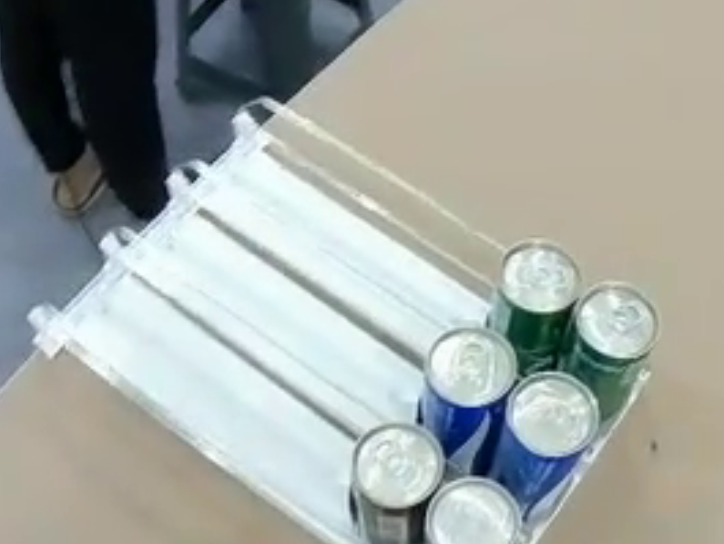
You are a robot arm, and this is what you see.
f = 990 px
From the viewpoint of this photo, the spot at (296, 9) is 68 inches away.
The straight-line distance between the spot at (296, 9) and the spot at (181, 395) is 46 inches.
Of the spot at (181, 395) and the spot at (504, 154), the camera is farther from the spot at (504, 154).
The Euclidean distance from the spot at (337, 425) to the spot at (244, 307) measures 5 inches.
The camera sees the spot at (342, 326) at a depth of 28 inches.
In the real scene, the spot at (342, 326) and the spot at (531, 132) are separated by 10 inches, point to point.
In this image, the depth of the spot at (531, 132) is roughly 32 inches.
